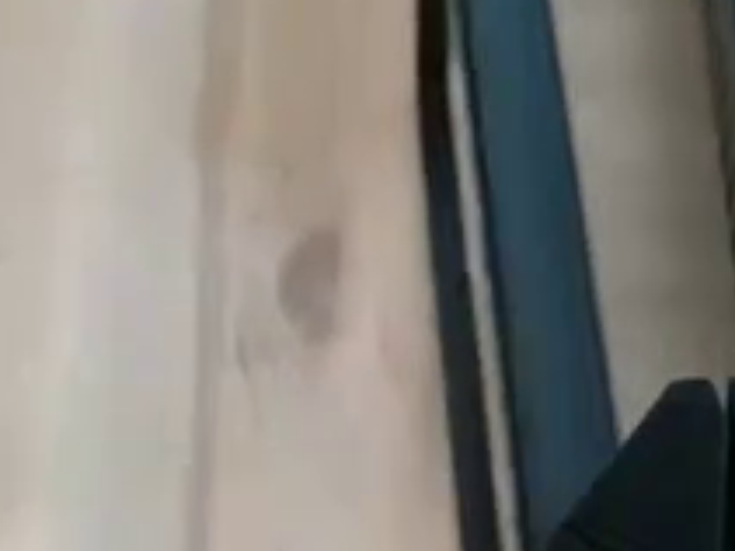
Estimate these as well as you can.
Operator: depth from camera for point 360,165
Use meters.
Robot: Approximately 0.350 meters.
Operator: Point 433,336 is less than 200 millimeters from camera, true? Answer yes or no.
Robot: no
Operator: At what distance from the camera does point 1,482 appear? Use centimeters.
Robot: I'd say 31.3 centimeters.
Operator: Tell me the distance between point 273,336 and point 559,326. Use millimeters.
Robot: Estimated: 203 millimeters.
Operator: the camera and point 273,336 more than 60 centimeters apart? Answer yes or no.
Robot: no
